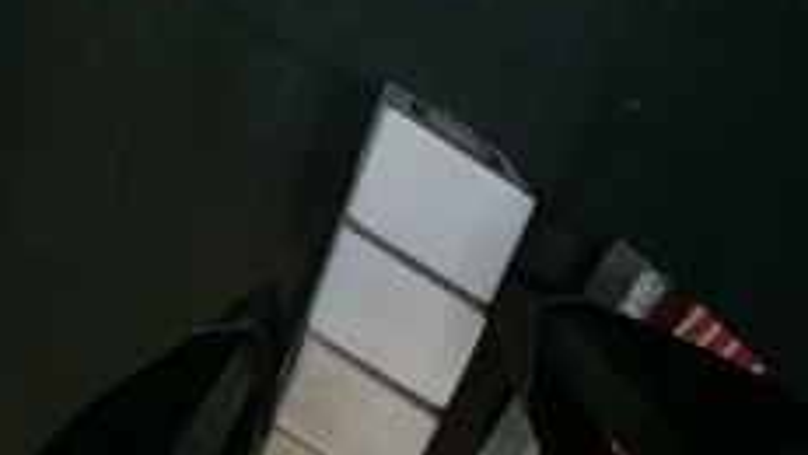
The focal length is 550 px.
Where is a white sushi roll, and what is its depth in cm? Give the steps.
Pixel: (404, 313)
Opposite edges: (308, 303), (463, 367)
Span in the image = sqrt((463 - 308)**2 + (367 - 303)**2) = 168 px
True span ~ 3.9 cm
Depth = focal length * true span / span in the image = 550 * 3.9 / 168 = 12.8 cm
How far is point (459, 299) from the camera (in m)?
0.130
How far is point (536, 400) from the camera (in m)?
0.123
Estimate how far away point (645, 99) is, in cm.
15.1
